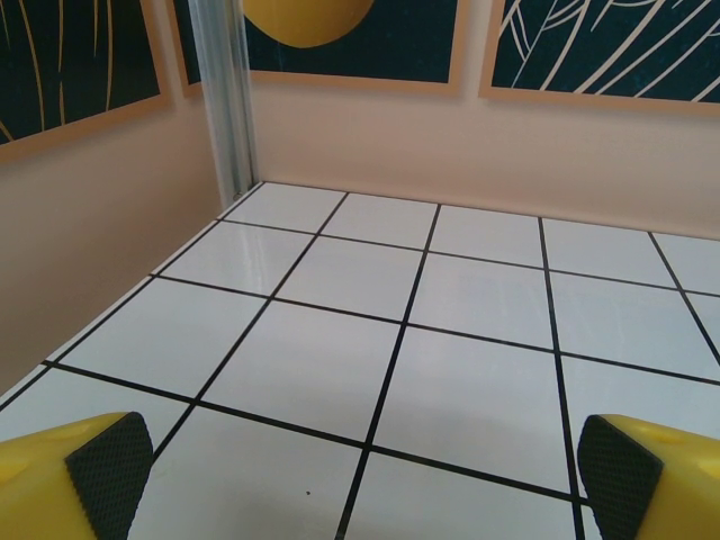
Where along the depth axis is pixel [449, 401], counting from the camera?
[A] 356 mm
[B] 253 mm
B
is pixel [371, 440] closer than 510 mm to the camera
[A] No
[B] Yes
B
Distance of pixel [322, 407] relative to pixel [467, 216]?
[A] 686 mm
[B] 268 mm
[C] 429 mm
B
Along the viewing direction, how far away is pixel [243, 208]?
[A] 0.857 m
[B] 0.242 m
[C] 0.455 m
C
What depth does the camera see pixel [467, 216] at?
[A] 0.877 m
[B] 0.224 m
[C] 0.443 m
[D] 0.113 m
C
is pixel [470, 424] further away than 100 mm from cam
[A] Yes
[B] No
A
